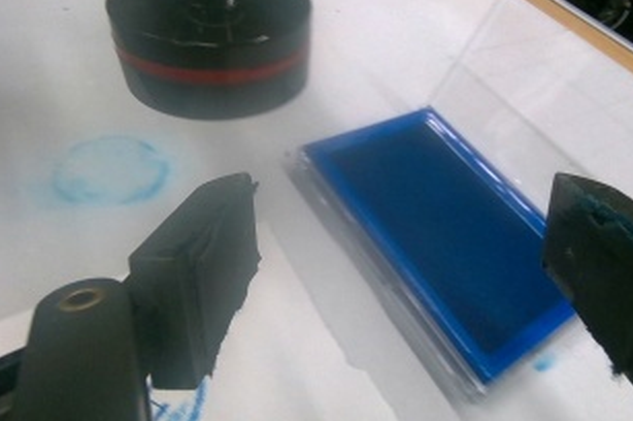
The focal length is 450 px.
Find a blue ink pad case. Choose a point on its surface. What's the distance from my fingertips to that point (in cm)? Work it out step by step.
Where the fingertips would meet: at (399, 224), depth ≈ 11.2 cm
Blue ink pad case: at (448, 225), depth ≈ 20.4 cm
Forward = object depth - fingertip depth = 20.4 - 11.2 = 9.2 cm
Right of the fingertips ≈ 3.0 cm
Down from the fingertips ≈ 0.8 cm
Total distance = sqrt(forward^2 + right^2 + down^2) = sqrt(9.2^2 + 3.0^2 + 0.8^2) = 9.7 cm
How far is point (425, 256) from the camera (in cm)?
19.1
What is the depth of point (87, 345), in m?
0.057
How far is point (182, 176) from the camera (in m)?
0.214
